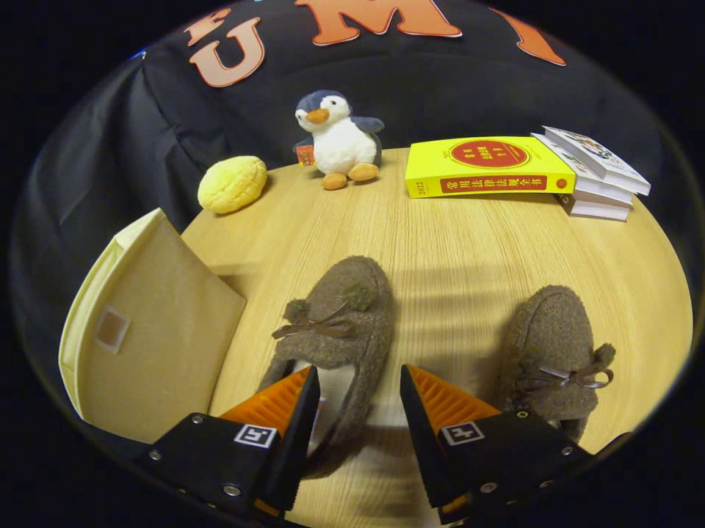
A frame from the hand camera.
How far into the scene is the yellow book at (493,184), counting from the camera? 11.4 inches.
Let me know the depth of the spot at pixel (427,417). 3.1 inches.
The spot at pixel (497,246) — depth? 9.9 inches.
What's the distance from my viewpoint to the spot at pixel (257,304)? 12.0 inches.
does the spot at pixel (501,342) sit closer to the lens than the spot at pixel (318,222) does
Write 1 for yes and 0 for no. 1
